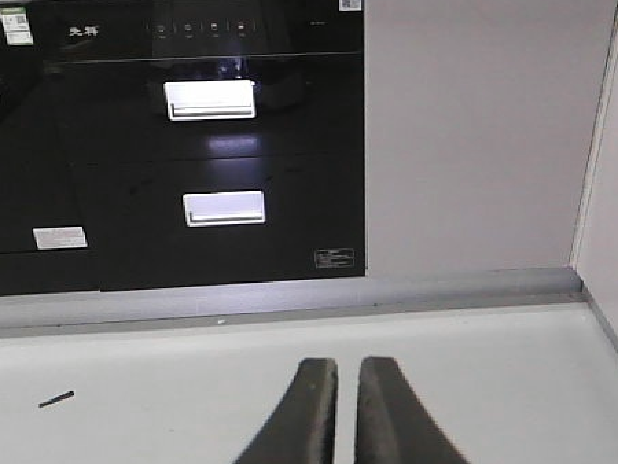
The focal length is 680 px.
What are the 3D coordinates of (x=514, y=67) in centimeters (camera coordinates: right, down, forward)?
(38.5, -30.7, 126.7)

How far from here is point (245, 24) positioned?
1.23 metres

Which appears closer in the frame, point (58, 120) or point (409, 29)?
point (409, 29)

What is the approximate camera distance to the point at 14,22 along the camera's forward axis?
4.017ft

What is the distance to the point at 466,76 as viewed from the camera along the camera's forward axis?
1276 mm

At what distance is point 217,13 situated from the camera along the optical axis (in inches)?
47.94

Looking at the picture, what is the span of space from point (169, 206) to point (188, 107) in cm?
22.3

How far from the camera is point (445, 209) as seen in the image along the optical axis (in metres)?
1.43

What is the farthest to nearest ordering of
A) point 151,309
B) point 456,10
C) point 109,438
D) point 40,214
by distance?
1. point 151,309
2. point 40,214
3. point 109,438
4. point 456,10

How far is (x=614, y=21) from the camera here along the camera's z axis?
4.017 ft

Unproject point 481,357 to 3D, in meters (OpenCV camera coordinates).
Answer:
(0.361, 0.264, 1.412)

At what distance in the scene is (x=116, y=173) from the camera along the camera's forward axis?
4.530 ft

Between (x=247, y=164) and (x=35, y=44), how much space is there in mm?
427

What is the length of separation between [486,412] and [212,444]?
1.684 ft

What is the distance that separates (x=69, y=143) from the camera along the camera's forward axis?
52.94 inches

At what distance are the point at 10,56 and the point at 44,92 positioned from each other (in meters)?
0.08

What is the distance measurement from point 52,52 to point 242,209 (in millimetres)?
451

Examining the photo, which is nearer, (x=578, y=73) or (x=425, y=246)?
(x=578, y=73)

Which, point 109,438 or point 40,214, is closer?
point 109,438

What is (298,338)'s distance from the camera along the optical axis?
1.51 meters

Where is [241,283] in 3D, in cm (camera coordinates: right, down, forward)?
(-15.0, 11.6, 153.5)

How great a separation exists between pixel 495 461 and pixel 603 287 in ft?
1.43

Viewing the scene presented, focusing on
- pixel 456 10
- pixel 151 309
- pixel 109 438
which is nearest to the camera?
pixel 456 10
